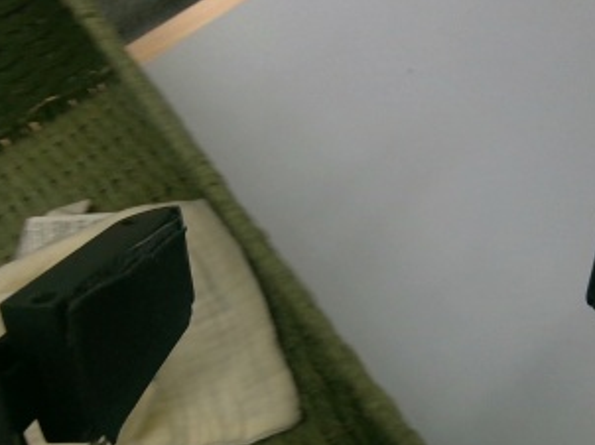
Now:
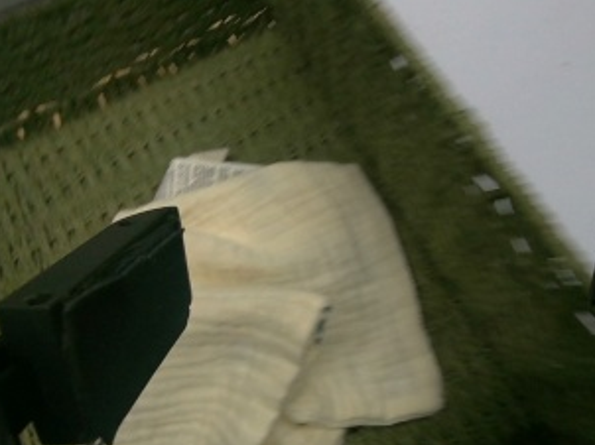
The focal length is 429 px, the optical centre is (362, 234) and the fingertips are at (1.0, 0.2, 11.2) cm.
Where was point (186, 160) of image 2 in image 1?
[43, 218]
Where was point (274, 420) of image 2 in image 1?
out of view
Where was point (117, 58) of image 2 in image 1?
out of view
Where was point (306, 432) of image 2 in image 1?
out of view
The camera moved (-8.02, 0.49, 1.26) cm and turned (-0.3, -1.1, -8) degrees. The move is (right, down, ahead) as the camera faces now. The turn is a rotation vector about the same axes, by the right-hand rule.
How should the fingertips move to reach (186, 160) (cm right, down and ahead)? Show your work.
Match in image 1: (43, 218)
Lens distortion: small
Without the rotation = (43, 218) rotated by (0.3, 1.1, 8) degrees = (61, 173)
Shift in x = 61 - 186 = -125 px
Pixels from centre = 61 - 362 = -301 px
Depth = (focal length * move right - pixels from centre * move ahead) / shift = (429 * (-8.02) - (-301) * 1.26) / (-125) = (-3440.58 - (-379.26)) / (-125) = -3061.32 / (-125) = 24.5 cm
Right of the camera = (x - centre x) * depth / focal length = (186 - 362) * 24.5 / 429 = -10.1 cm
Down from the camera = (y - centre y) * depth / focal length = (160 - 234) * 24.5 / 429 = -4.2 cm
From the fingertips = (right, down, depth) - fingertips = (-10.1, -4.2, 24.5) - (1.0, 0.2, 11.2) = (-11.1, -4.4, 13.3) cm
Between the fingers? no
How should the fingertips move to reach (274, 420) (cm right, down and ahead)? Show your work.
Match in image 1: out of view, so can't triangulate
Depth by eye: about 18.9 cm
Right of the camera = (x - centre x) * depth / focal length = (274 - 362) * 18.9 / 429 = -3.9 cm
Down from the camera = (y - centre y) * depth / focal length = (420 - 234) * 18.9 / 429 = 8.2 cm
From the fingertips = (right, down, depth) - fingertips = (-3.9, 8.2, 18.9) - (1.0, 0.2, 11.2) = (-4.9, 8.0, 7.7) cm
Between the fingers? no
